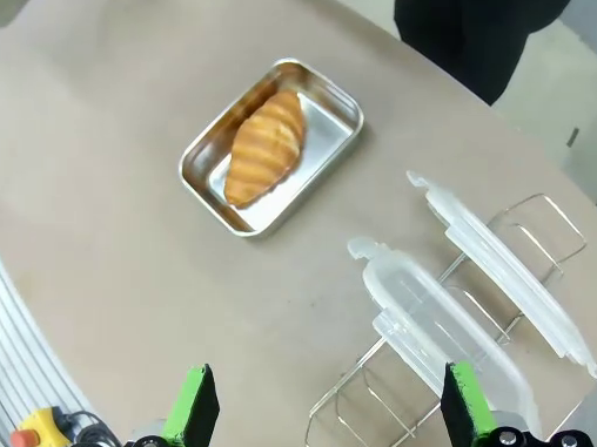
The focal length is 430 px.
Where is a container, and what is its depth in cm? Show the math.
Location: (335, 117)
Opposite edges: (210, 210), (331, 83)
Apparent size = √((331 − 210)² + (210 − 83)²) = 175 px
True size ≈ 19.3 cm
Depth = focal length × true size ÷ apparent size = 430 × 19.3 ÷ 175 = 47.4 cm
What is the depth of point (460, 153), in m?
0.445
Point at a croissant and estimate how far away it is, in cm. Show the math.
Location: (269, 141)
Opposite edges: (225, 188), (301, 112)
Apparent size = √((301 − 225)² + (188 − 112)²) = 107 px
True size ≈ 12.0 cm
Depth = focal length × true size ÷ apparent size = 430 × 12.0 ÷ 107 = 48.2 cm
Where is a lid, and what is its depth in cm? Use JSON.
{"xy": [408, 326], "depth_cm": 26.7}
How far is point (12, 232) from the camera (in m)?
0.539
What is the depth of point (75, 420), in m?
0.606
